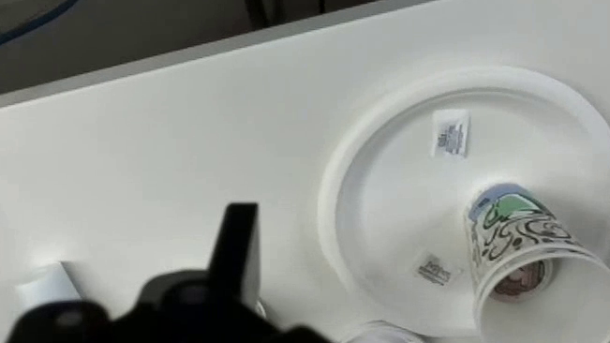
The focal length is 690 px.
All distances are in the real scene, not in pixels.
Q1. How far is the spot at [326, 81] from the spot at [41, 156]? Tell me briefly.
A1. Around 22.0 centimeters, point to point.

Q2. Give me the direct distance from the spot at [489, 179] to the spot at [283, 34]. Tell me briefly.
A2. Looks like 18.9 centimeters.

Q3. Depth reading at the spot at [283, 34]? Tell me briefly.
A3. I'd estimate 47.9 centimeters.

